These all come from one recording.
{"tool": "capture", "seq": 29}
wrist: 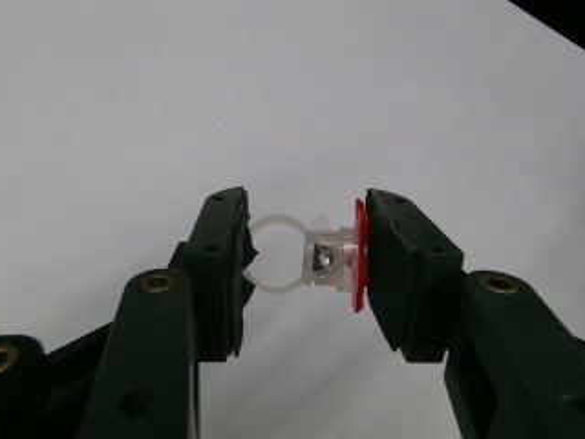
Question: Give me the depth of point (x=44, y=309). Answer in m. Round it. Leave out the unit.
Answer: 0.14

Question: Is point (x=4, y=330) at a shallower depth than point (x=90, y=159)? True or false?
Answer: True.

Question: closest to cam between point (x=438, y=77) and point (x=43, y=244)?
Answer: point (x=43, y=244)

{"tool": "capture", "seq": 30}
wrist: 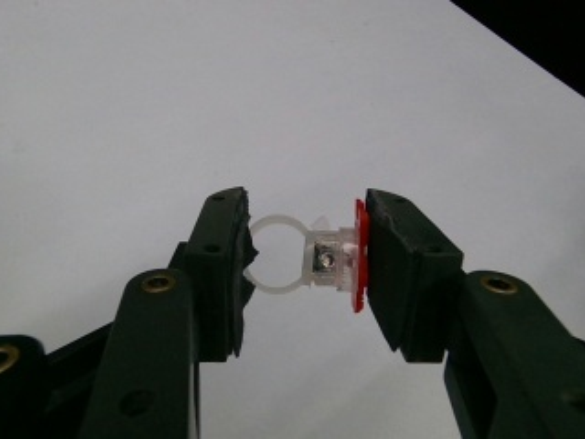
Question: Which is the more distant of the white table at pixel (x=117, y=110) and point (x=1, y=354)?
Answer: white table at pixel (x=117, y=110)

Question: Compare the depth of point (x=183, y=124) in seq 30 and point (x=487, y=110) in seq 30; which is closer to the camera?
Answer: point (x=183, y=124) in seq 30

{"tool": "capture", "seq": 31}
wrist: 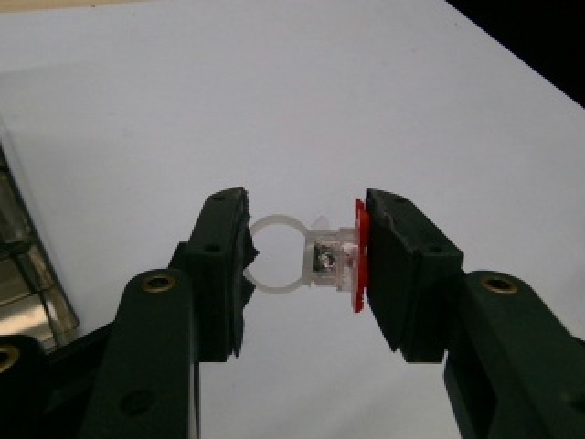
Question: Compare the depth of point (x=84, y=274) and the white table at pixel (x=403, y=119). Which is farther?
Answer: white table at pixel (x=403, y=119)

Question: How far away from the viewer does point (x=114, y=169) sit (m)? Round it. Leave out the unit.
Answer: 0.22

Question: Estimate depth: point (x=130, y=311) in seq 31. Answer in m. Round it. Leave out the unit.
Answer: 0.06

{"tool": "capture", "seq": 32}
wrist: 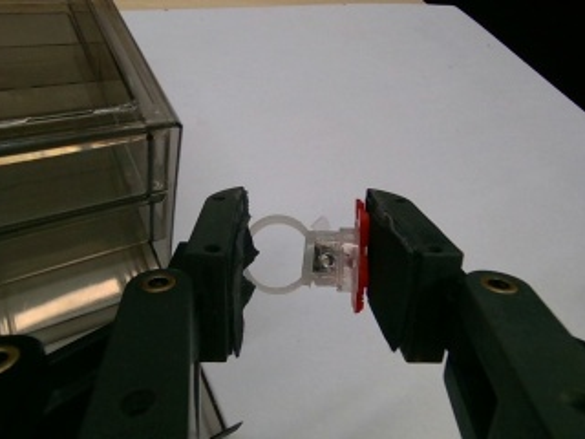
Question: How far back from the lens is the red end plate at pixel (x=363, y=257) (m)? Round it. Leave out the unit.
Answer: 0.10

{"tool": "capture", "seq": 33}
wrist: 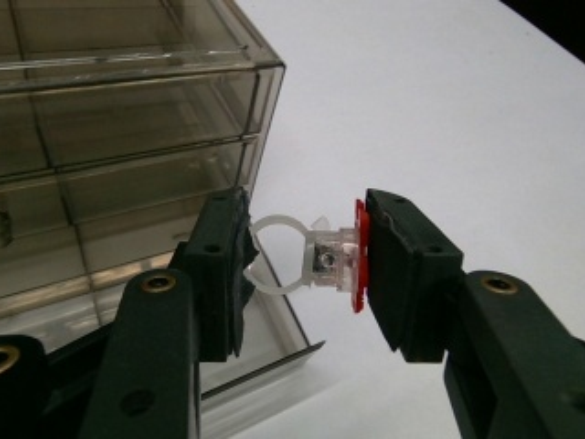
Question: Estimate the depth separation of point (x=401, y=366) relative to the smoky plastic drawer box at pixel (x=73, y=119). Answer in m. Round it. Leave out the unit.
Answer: 0.08

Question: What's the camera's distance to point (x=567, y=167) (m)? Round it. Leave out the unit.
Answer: 0.34

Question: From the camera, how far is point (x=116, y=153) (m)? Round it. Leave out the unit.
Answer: 0.14

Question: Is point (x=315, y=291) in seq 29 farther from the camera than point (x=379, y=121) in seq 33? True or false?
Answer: False.

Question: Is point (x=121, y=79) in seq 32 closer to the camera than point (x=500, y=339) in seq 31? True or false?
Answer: False.

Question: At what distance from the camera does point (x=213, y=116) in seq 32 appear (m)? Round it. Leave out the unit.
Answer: 0.28

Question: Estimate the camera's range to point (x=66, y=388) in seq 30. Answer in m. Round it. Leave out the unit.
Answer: 0.06

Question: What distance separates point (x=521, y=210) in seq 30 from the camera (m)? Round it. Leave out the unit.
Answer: 0.27

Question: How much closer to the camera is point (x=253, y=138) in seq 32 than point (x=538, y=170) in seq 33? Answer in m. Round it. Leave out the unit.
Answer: 0.05

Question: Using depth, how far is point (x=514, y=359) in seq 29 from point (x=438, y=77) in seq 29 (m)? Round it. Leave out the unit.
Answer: 0.24

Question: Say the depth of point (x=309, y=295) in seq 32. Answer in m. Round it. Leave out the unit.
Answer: 0.22

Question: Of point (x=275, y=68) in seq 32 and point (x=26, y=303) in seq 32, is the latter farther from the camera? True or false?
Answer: False.

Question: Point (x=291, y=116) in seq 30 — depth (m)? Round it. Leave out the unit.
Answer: 0.27

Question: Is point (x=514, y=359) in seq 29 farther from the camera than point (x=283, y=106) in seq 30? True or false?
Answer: False.

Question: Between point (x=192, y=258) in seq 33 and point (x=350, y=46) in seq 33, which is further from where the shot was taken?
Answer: point (x=350, y=46) in seq 33

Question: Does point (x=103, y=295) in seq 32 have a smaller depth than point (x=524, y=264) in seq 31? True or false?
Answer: True.

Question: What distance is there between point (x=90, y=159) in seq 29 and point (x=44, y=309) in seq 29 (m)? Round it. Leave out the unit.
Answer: 0.07

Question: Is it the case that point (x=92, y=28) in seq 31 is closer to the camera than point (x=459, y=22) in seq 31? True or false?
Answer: True.

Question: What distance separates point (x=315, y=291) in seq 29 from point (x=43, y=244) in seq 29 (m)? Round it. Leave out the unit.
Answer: 0.11

